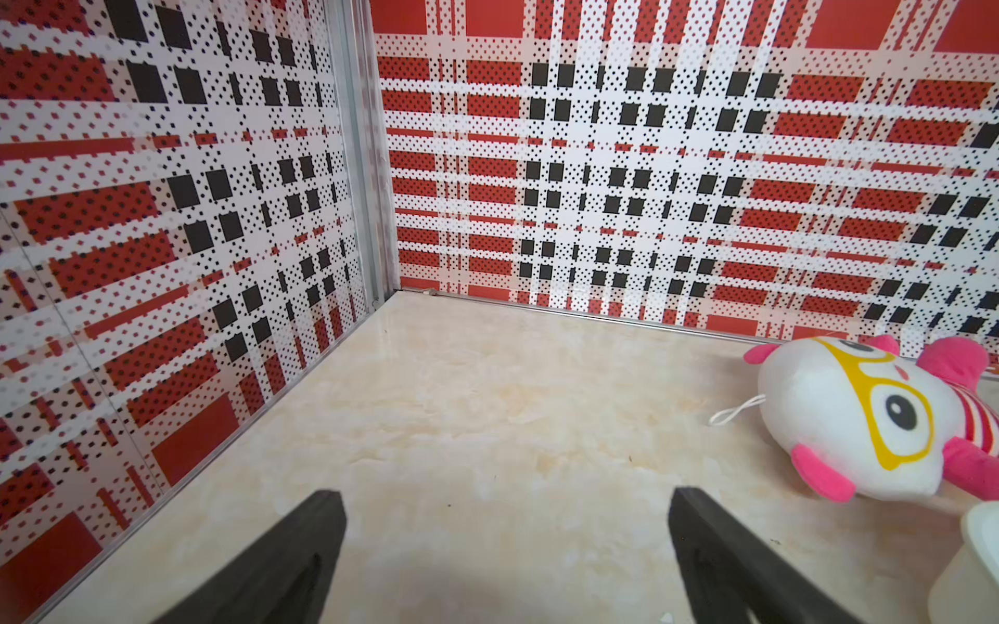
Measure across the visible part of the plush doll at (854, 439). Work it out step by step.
Physical span ≈ 10.4 cm
Edge pixels: (853, 342), (855, 492)
Apparent span = √((855 − 853)² + (492 − 342)²) = 150 px
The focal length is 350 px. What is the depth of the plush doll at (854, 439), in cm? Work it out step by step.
Depth = focal length × physical span ÷ apparent span = 350 × 10.4 ÷ 150 = 24.3 cm
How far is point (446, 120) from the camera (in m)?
0.46
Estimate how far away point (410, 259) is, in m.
0.56
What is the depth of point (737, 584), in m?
0.07
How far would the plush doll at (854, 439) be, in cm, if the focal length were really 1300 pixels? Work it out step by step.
Depth = focal length × physical span ÷ apparent span = 1300 × 10.4 ÷ 150 = 90.1 cm
